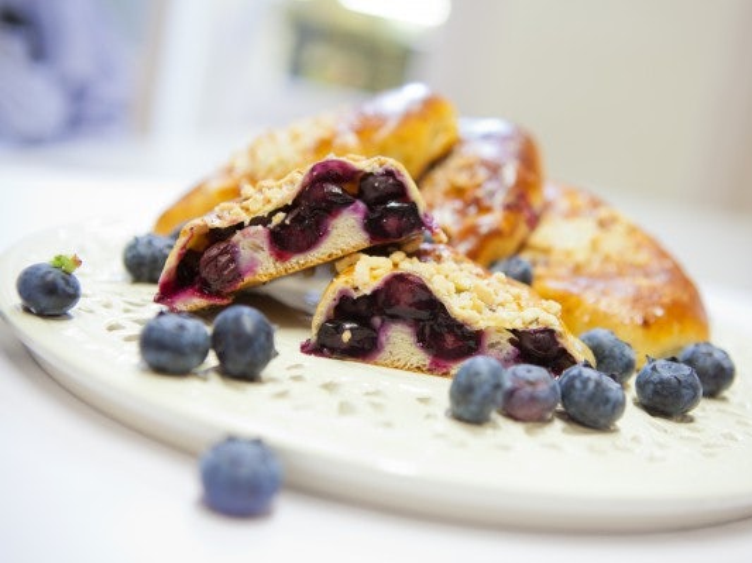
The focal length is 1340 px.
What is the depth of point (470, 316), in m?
0.311
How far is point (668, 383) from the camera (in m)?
0.299
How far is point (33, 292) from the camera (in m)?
0.286
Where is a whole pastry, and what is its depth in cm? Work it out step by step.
Position in the image: (613, 275)
Edges: (542, 218), (703, 340)
Apparent span = sqrt((703 - 542)^2 + (340 - 218)^2) = 202 px
Physical span ≈ 5.7 cm
Depth = focal length * physical span / apparent span = 1340 * 5.7 / 202 = 37.8 cm
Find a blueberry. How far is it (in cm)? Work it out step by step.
Position in the image: (240, 477)
Edges: (201, 470), (281, 483)
Apparent span = sqrt((281 - 201)^2 + (483 - 470)^2) = 81 px
Physical span ≈ 1.4 cm
Depth = focal length * physical span / apparent span = 1340 * 1.4 / 81 = 23.2 cm
